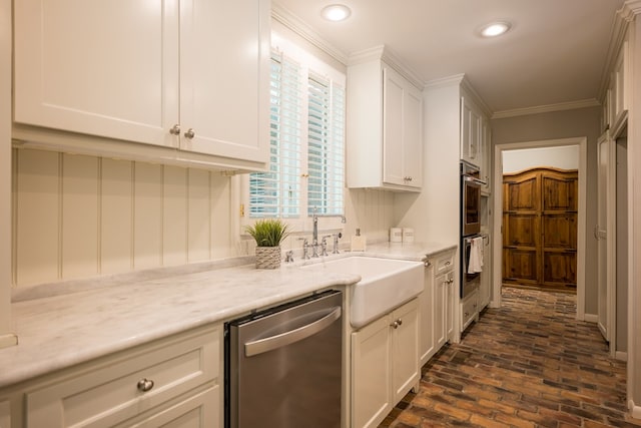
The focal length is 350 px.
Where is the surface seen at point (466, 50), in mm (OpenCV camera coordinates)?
(1142, -1279, 2738)

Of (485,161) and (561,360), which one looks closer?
(561,360)

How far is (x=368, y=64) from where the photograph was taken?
277cm

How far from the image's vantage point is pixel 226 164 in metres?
1.54

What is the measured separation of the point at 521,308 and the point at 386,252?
113 inches

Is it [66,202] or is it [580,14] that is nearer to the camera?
[66,202]

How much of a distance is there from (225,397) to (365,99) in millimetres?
2345

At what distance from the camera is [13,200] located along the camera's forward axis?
3.80ft

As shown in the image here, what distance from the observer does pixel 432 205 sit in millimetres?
3453

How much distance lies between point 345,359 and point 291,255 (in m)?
0.74

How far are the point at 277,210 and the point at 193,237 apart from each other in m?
0.60

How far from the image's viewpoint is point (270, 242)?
1900 millimetres

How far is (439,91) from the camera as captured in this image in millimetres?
3385

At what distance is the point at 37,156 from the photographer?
1216 millimetres

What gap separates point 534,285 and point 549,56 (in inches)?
155

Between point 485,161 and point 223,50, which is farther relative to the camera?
point 485,161

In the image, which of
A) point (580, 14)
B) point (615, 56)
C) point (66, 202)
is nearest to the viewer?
point (66, 202)

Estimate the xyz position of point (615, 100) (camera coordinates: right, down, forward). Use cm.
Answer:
(227, -87, 269)

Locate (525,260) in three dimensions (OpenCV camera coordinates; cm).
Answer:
(331, 74, 565)

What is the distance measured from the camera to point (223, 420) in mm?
1126

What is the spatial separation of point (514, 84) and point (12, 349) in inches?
161

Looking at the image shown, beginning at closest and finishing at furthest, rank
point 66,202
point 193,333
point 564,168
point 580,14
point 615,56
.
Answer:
point 193,333 → point 66,202 → point 580,14 → point 615,56 → point 564,168

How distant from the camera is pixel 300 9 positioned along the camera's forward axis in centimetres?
215
